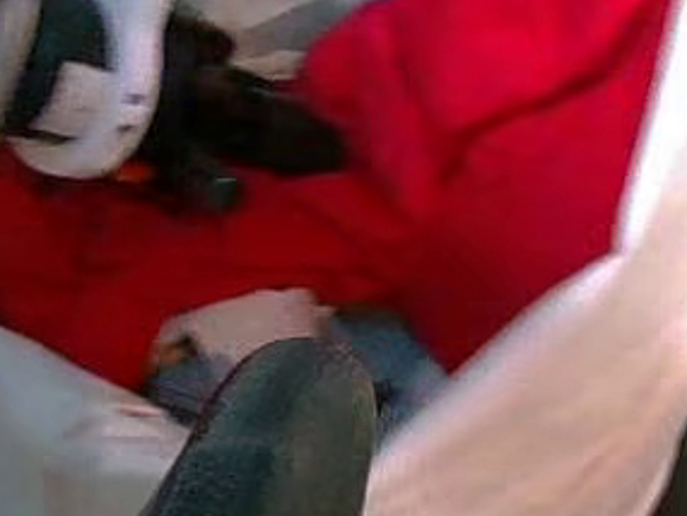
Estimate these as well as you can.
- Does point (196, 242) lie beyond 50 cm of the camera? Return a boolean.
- False
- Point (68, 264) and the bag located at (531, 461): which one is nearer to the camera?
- The bag located at (531, 461)
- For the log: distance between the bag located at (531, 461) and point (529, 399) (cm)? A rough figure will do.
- 4 cm
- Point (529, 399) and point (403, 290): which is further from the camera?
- Point (403, 290)
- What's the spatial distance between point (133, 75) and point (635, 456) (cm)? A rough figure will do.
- 20 cm
